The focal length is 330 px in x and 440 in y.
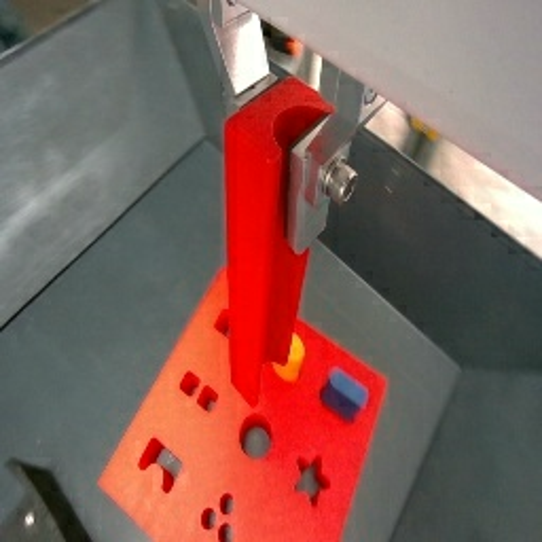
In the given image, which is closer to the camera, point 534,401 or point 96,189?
point 534,401

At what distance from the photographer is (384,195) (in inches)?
16.41

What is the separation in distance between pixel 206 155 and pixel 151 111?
10.3cm

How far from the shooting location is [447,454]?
380 millimetres

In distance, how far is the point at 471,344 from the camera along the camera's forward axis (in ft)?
1.36

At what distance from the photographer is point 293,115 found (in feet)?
0.43

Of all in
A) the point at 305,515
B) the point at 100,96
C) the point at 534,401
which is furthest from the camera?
the point at 100,96

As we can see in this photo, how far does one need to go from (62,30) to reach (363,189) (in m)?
0.46

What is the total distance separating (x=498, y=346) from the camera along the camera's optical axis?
392 millimetres

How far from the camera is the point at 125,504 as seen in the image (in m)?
0.33

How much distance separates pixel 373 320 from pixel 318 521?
217 millimetres

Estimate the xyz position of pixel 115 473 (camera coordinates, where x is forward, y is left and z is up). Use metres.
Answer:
(0.337, 0.154, -0.156)

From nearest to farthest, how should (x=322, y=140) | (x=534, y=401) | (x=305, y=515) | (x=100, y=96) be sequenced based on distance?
(x=322, y=140) → (x=305, y=515) → (x=534, y=401) → (x=100, y=96)

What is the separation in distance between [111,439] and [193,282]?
18.3 cm

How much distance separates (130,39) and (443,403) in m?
0.61

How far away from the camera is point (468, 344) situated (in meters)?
0.42

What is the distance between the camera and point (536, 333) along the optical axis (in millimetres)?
358

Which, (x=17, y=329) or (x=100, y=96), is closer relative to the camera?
(x=17, y=329)

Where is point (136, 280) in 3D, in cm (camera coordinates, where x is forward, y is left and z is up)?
(48.0, 18.7, -1.0)

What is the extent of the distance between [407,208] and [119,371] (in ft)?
1.30

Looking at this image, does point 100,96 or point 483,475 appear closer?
point 483,475

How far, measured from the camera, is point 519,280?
350 mm

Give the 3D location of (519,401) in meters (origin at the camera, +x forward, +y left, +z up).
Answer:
(0.364, -0.284, -0.109)
